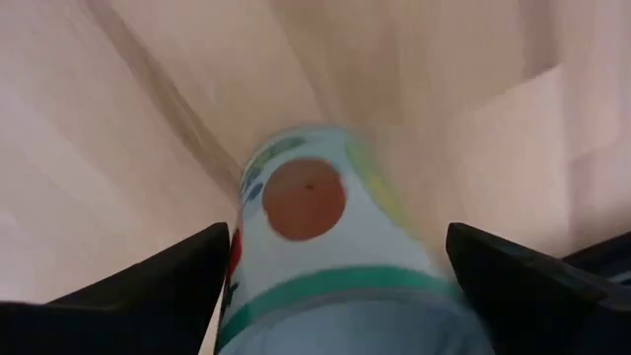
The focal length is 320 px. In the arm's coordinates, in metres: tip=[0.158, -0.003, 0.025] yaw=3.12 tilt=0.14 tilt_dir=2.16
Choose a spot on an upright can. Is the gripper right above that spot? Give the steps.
Upright can: pixel (325, 246)
Where the gripper would land: (329, 178)
Error right in the picture ≈ -0.009 m
Error up in the picture ≈ 0.017 m (as if seen from straight overhead; perspective puts the point's pixel below the landing spot)
Picture right, in the arm's axes = (cos(yaw), sin(yaw)) = (cos(3.12), sin(3.12)) = (-1.000, 0.022)
Picture up, in the arm's axes = (-sin(yaw), cos(yaw)) = (-0.022, -1.000)
Move = error right × picture right + error up × picture up = -0.009 × (-1.000, 0.022) + 0.017 × (-0.022, -1.000) = (0.009, -0.017) m
Target = tip + move = (0.158, -0.003) + (0.009, -0.017) = (0.167, -0.020) m
Length of the move = √(0.009² + (-0.017)²) = 0.019 m
Lined up (within 0.02 m)? 0.019 < 0.02, so yes
